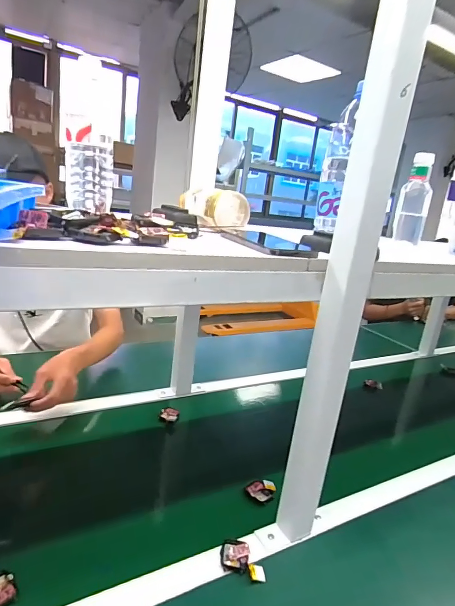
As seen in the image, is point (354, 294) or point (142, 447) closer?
point (354, 294)

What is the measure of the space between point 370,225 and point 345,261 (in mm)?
50

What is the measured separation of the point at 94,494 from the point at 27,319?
57.3 centimetres

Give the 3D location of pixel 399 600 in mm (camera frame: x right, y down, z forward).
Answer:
(218, 376, 493)

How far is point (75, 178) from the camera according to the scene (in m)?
0.608

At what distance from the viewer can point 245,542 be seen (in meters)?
0.545

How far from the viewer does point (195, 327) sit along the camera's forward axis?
872 millimetres

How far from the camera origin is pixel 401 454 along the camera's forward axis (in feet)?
4.897

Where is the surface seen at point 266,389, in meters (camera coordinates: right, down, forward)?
(0.102, 0.229, 1.031)

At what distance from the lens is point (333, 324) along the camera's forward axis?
48.5cm

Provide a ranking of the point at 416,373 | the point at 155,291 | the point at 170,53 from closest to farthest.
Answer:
1. the point at 155,291
2. the point at 416,373
3. the point at 170,53

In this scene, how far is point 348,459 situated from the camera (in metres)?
1.690

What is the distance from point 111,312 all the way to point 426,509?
81.2cm

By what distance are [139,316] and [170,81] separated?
1533 mm

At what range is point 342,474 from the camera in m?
1.711

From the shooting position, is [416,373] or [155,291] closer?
[155,291]

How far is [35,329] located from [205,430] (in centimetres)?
52.6

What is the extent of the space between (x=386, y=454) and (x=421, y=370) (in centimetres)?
43.3

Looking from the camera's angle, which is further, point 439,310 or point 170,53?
point 170,53

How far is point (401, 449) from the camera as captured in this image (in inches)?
58.72

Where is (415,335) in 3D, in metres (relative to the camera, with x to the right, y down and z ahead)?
(0.653, 0.113, 1.354)

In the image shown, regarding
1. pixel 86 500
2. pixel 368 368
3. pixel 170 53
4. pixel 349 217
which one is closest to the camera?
pixel 349 217

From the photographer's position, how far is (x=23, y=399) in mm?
700
